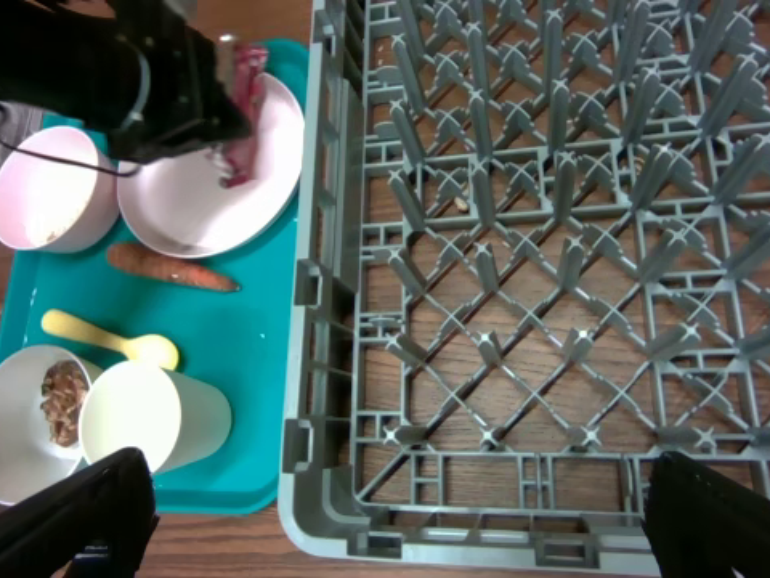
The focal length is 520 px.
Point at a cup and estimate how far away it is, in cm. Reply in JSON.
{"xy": [158, 411], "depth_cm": 33.5}
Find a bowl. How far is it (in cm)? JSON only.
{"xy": [55, 211], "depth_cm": 50.2}
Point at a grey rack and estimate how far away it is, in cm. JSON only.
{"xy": [611, 174], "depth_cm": 37.4}
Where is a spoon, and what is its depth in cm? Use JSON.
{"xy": [151, 347], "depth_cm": 42.8}
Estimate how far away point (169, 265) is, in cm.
43.5
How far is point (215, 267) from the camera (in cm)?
44.7
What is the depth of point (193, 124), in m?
0.351
